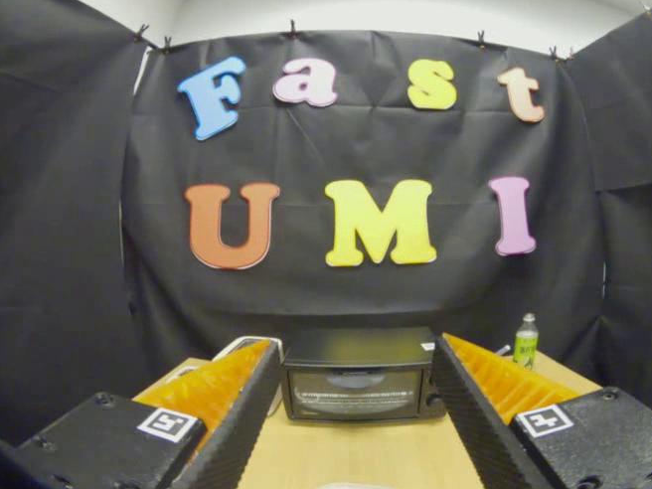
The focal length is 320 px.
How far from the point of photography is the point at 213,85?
969 millimetres

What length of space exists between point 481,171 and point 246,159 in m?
0.790

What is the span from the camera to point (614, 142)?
782 millimetres

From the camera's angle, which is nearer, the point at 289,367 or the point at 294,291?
the point at 289,367

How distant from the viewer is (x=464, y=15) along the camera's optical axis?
983 millimetres

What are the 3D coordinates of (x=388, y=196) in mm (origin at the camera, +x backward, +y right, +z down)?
(-985, 195, -173)

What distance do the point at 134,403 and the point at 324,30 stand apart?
1353 mm

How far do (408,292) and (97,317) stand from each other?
0.953 m

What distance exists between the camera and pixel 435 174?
989 mm

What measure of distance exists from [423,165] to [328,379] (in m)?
0.799

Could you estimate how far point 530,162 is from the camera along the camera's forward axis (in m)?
0.948

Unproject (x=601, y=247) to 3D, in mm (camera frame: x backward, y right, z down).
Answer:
(-907, 1072, 50)

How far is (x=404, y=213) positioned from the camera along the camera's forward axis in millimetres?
980

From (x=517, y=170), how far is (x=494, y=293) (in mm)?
505

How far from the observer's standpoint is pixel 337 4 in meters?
1.013

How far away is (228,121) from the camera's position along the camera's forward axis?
3.197ft

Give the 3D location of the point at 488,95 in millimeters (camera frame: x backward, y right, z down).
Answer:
(-976, 611, -642)

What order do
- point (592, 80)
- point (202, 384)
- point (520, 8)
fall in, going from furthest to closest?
point (520, 8) → point (592, 80) → point (202, 384)

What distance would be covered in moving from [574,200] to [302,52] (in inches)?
48.39

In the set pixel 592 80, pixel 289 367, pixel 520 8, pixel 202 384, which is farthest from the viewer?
pixel 520 8

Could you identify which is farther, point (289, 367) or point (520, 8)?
point (520, 8)

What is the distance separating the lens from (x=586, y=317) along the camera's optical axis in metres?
0.914

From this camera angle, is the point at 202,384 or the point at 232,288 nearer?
the point at 202,384
